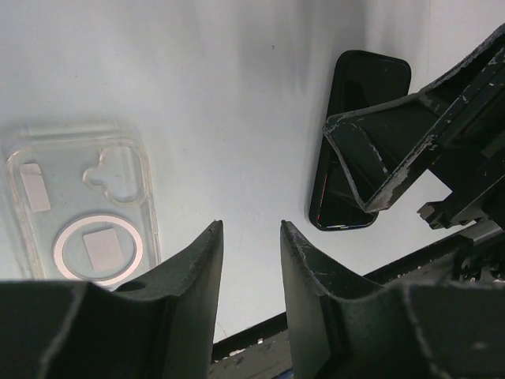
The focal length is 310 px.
Q: How far ahead of the fingertips, along the gripper's axis, is the black phone at pixel 368,79 in centimeters?
A: ~14.0 cm.
Q: How far do the fingertips need to slide left or right to match up with the black phone at pixel 368,79 in centimeters?
A: Right by 9.4 cm.
